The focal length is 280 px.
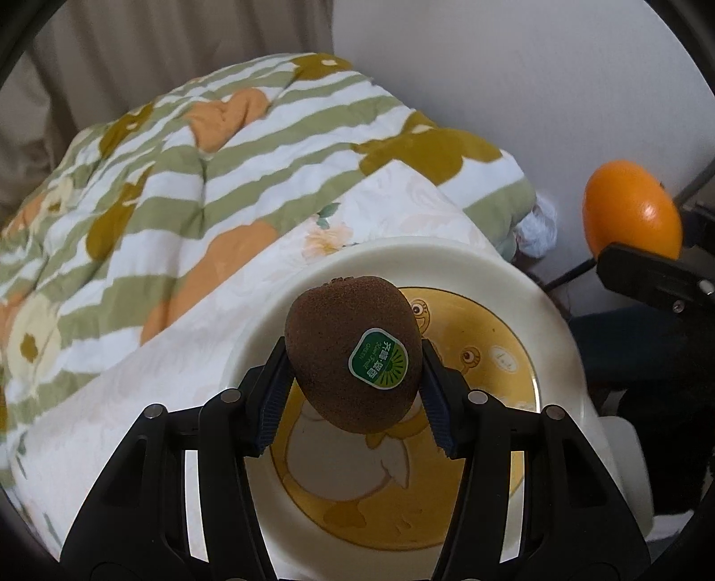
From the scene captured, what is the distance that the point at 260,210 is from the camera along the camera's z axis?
0.383m

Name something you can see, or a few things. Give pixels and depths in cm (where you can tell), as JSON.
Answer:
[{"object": "white flowered cloth", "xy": [188, 358], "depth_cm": 14.5}, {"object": "cream plate", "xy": [452, 264], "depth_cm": 14.9}, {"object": "orange", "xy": [632, 208]}, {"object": "brown kiwi", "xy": [353, 353], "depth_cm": 8.3}]

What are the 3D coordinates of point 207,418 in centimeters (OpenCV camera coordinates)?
(-4.1, 4.0, 6.0)

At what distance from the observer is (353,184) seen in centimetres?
36.4

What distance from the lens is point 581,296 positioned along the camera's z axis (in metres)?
0.541

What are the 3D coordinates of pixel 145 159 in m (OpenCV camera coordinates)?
(-0.487, -0.261, 0.455)

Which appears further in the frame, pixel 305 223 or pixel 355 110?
pixel 355 110

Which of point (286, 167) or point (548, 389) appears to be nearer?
point (548, 389)

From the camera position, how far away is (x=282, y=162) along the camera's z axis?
46.9 centimetres

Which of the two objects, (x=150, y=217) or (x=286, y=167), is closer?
(x=150, y=217)

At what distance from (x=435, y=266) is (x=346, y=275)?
51mm

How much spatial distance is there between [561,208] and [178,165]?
2.703ft

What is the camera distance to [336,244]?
18.9cm

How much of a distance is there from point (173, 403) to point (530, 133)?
734 mm

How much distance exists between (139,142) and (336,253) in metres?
0.758

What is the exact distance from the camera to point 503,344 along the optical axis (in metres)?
0.149

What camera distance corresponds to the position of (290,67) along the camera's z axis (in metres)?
0.622

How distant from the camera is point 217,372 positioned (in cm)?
14.2
